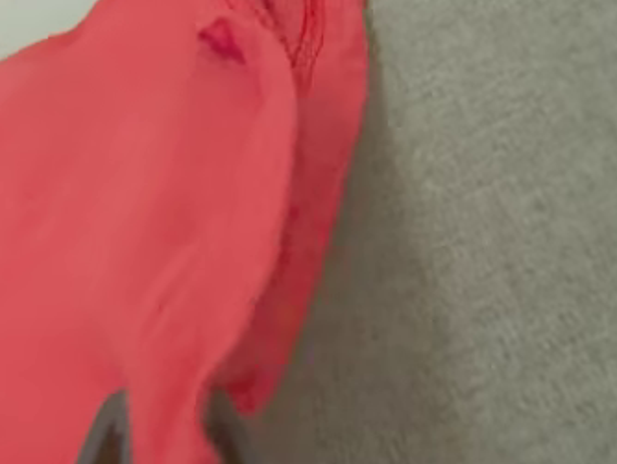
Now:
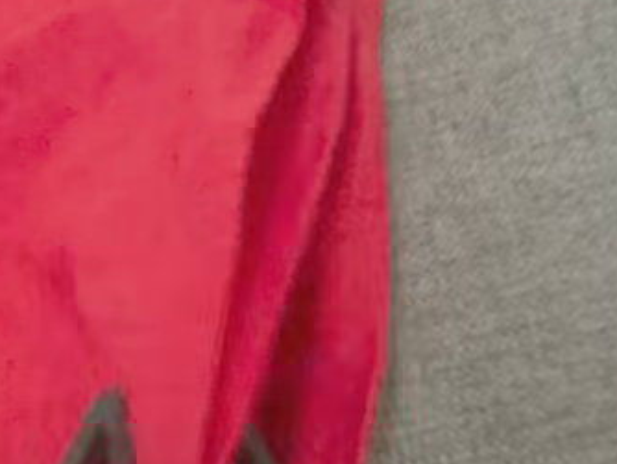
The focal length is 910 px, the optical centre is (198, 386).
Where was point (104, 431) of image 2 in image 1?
on the gripper
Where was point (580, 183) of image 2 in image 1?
out of view
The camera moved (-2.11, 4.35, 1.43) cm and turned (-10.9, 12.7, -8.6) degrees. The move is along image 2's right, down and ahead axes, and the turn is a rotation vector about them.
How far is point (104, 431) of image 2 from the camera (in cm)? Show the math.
Match in image 1: it moves with the camera, so can't triangulate
Estimated depth ~ 9.7 cm
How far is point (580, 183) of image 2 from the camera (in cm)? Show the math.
Match in image 1: out of view, so can't triangulate
Estimated depth ~ 10.9 cm
